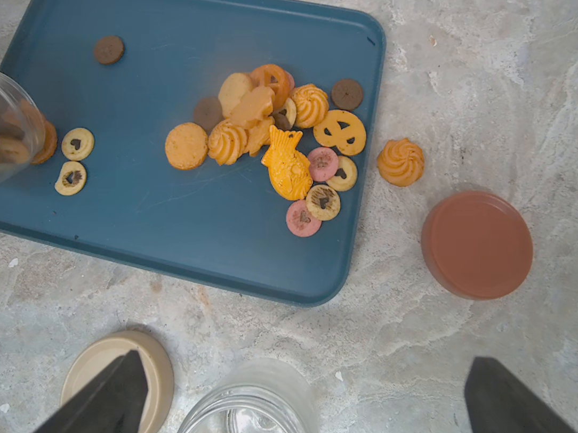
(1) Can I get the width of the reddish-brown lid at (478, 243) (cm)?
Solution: Edge to edge, the reddish-brown lid at (478, 243) spans 8.7 cm.
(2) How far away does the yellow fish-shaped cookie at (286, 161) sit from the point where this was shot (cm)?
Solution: The yellow fish-shaped cookie at (286, 161) has a depth from the camera of 30.3 cm.
